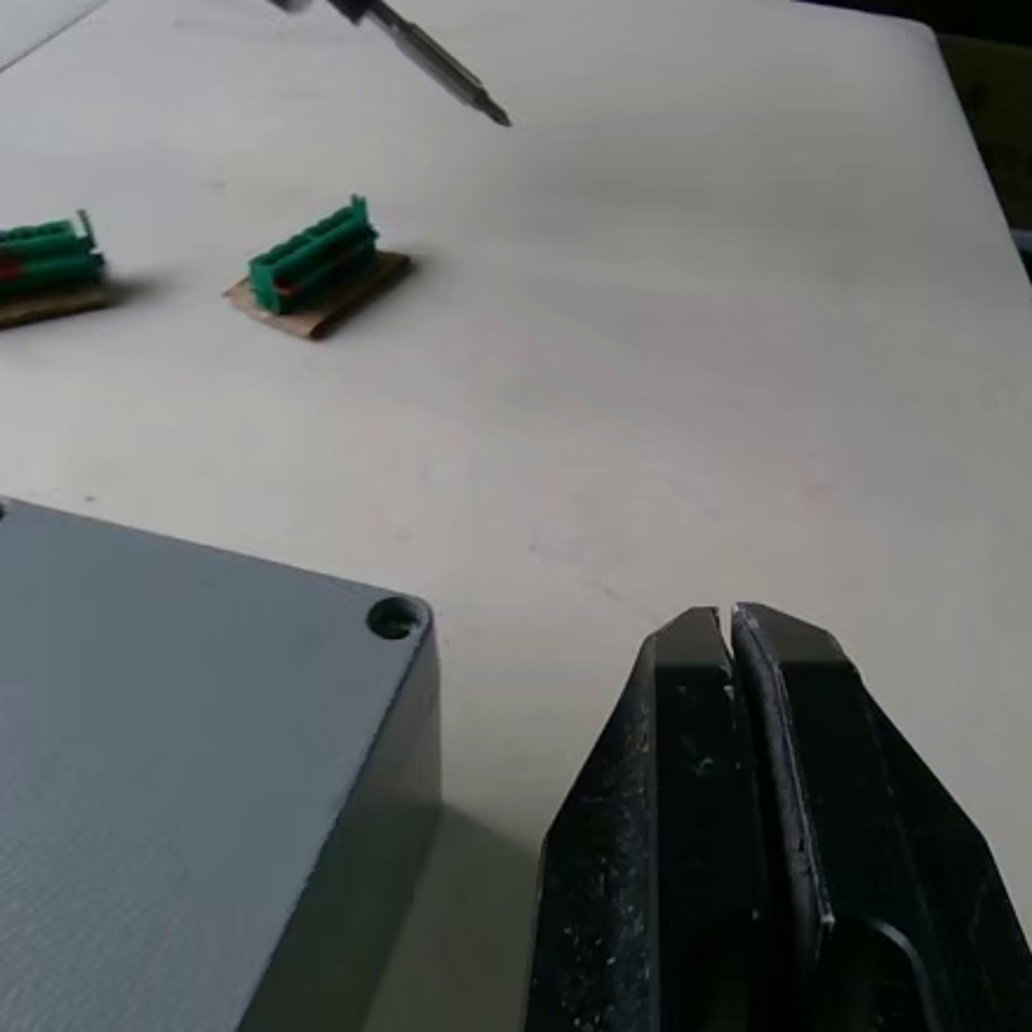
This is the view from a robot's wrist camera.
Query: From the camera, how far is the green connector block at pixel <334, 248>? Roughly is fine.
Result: 27 centimetres.
